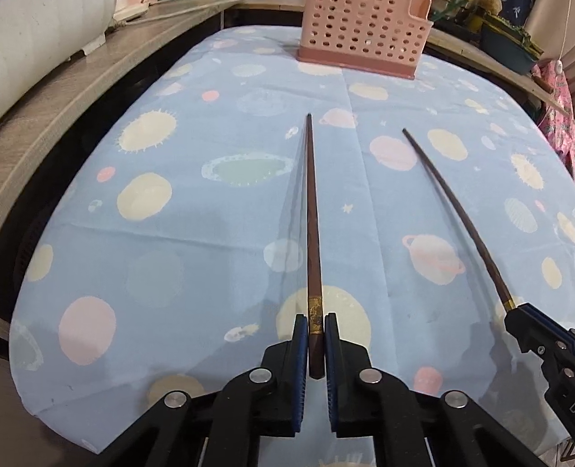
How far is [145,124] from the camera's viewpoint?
0.824 ft

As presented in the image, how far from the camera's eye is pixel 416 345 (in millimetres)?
146

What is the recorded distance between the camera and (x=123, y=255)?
0.170 m

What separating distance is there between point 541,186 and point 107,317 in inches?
18.70

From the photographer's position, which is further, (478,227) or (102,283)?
(478,227)

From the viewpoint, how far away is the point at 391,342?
0.485 ft

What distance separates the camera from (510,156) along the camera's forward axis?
273 mm

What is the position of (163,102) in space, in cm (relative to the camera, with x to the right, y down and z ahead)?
(-14.5, -15.0, 27.3)

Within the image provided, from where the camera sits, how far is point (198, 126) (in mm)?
247

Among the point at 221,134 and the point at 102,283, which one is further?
the point at 221,134

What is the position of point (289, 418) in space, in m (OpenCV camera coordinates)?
(-0.001, 0.046, 0.059)

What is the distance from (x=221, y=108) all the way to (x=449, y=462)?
311mm

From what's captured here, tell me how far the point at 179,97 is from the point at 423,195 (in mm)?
279

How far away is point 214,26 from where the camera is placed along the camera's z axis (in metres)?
0.485

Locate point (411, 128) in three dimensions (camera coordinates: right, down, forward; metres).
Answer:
(0.134, -0.119, 0.271)

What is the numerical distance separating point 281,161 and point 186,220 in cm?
9.0

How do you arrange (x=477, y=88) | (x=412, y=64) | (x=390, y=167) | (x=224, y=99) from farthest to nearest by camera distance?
(x=477, y=88) > (x=412, y=64) > (x=224, y=99) > (x=390, y=167)

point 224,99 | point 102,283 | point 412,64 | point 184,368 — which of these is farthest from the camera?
point 412,64

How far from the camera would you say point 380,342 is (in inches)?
5.81

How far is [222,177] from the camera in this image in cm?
21.2

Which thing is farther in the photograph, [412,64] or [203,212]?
[412,64]

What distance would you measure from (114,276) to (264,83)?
266mm

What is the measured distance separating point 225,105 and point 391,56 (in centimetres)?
26.0
